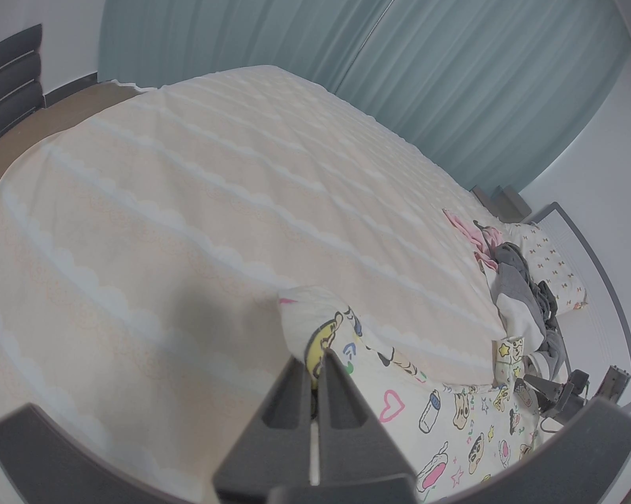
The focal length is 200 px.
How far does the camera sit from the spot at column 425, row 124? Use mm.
1018 mm
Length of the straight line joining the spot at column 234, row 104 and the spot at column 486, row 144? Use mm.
1575 mm
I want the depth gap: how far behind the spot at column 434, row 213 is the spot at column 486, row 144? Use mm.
589 mm
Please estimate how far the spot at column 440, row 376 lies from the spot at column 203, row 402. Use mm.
225 mm
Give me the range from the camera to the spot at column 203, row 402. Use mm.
96 mm
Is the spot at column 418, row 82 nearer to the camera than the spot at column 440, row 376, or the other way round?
The spot at column 440, row 376
